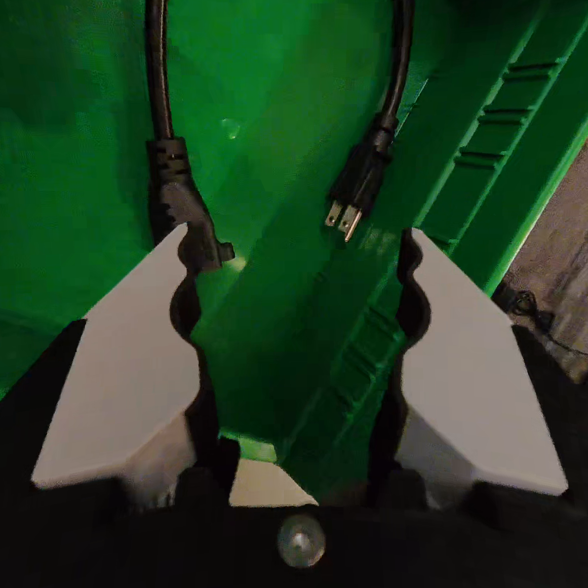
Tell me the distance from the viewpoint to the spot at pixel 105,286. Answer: 0.202 m
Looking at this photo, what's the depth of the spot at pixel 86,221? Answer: 0.186 m
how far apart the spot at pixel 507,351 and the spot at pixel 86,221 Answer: 0.181 m
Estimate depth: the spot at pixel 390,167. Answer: 0.231 m
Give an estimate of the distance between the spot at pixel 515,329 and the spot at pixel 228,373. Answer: 0.192 m
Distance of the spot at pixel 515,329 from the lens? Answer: 0.088 m
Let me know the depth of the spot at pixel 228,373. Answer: 0.253 m
